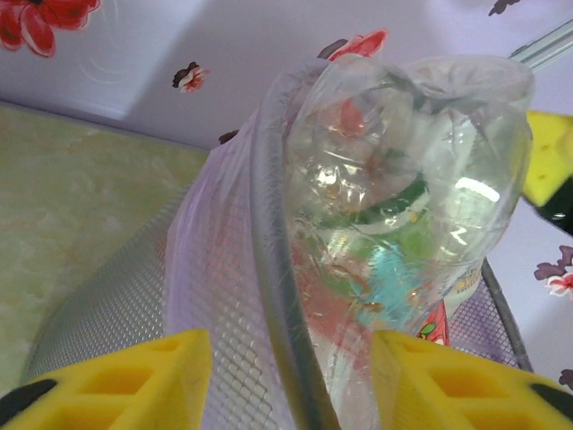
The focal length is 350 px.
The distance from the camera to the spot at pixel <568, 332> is 55.2 cm.
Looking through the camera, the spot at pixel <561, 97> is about 56.6 cm away.
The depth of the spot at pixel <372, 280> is 14.7 cm.
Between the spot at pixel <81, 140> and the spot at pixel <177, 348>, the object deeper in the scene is the spot at pixel <81, 140>.
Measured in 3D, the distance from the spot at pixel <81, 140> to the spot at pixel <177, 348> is 36.9 cm.
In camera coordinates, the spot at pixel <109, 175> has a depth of 37.9 cm.
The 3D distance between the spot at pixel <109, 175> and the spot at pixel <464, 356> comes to 38.9 cm.
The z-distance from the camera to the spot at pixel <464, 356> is 7.3 cm.
